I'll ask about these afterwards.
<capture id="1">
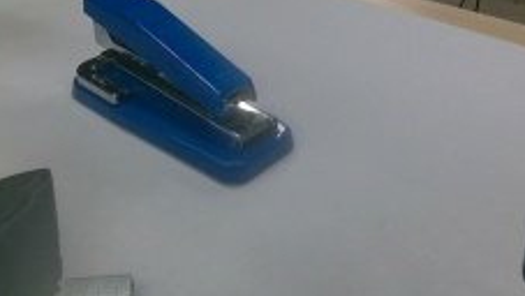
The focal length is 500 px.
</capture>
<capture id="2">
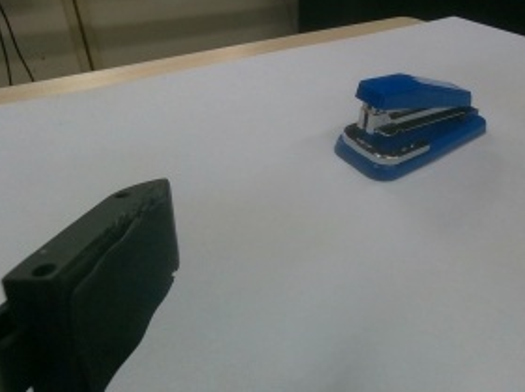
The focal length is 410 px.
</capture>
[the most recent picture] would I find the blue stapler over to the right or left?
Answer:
Right.
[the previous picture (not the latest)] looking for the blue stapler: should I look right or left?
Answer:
Left.
